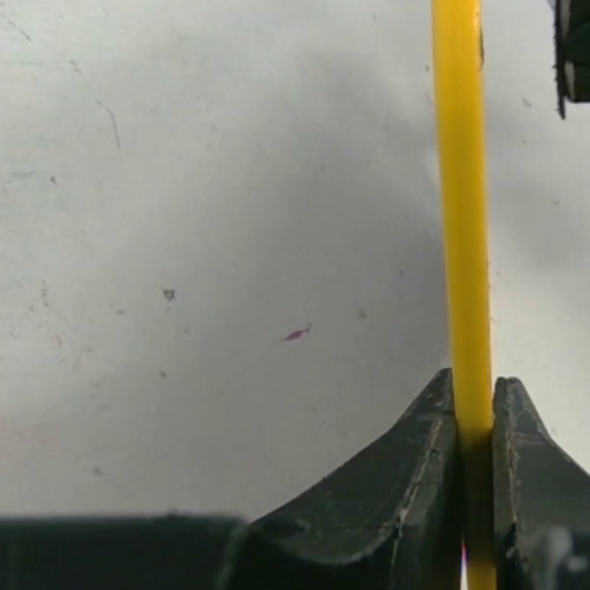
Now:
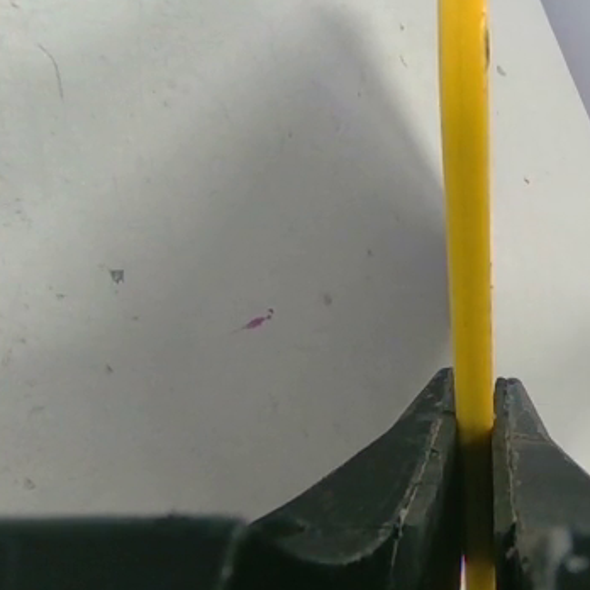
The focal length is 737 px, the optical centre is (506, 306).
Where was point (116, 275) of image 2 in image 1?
[168, 294]
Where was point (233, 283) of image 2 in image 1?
[273, 300]
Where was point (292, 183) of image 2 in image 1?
[325, 211]
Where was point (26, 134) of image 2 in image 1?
[88, 176]
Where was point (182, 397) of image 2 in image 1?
[229, 400]
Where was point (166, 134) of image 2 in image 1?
[210, 172]
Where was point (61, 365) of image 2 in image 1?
[122, 370]
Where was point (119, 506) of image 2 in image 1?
[175, 493]
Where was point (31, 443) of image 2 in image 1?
[98, 436]
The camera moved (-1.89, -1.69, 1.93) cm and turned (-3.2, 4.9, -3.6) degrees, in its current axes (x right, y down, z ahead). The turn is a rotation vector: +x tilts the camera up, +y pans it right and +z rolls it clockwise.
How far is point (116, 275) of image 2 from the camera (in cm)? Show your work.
Match in image 1: (168, 294)
Lens distortion: small
Without the rotation = (168, 294) rotated by (3.2, -4.9, 3.6) degrees = (90, 227)
Parallax in y = 227 - 275 = -48 px
Pixels from centre = 227 - 306 = -79 px
Depth = (focal length * move down - pixels from centre * move ahead) / parallax = (737 * (-1.69) - (-79) * 1.93) / (-48) = (-1245.53 - (-152.47)) / (-48) = -1093.06 / (-48) = 22.8 cm
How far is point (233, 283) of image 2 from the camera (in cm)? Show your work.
Match in image 1: (273, 300)
Lens distortion: small
Without the rotation = (273, 300) rotated by (3.2, -4.9, 3.6) degrees = (203, 241)
Parallax in y = 241 - 283 = -42 px
Pixels from centre = 241 - 306 = -65 px
Depth = (focal length * move down - pixels from centre * move ahead) / parallax = (737 * (-1.69) - (-65) * 1.93) / (-42) = (-1245.53 - (-125.45)) / (-42) = -1120.08 / (-42) = 26.7 cm
